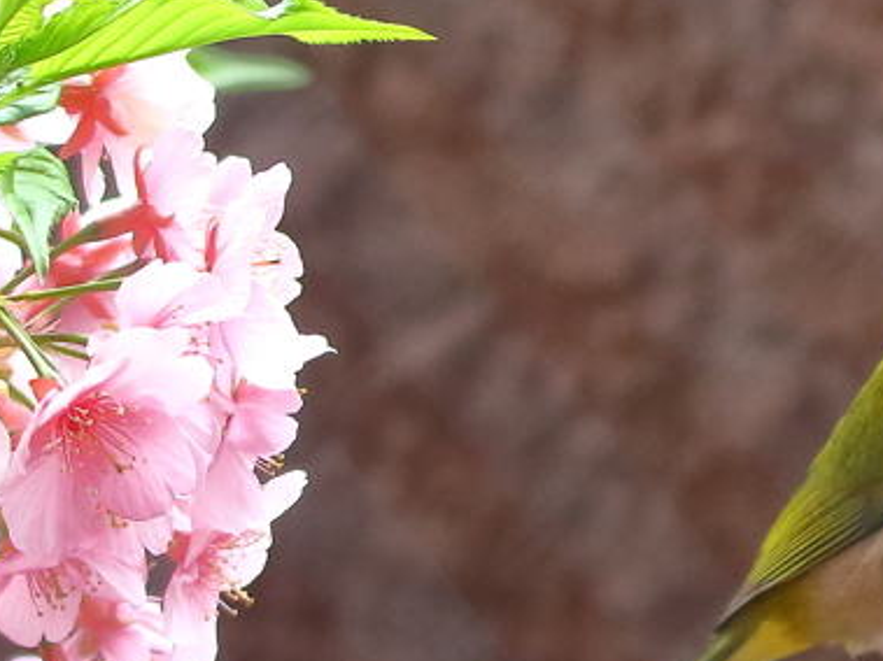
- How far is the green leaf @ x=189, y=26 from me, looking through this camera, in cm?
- 27.8 centimetres
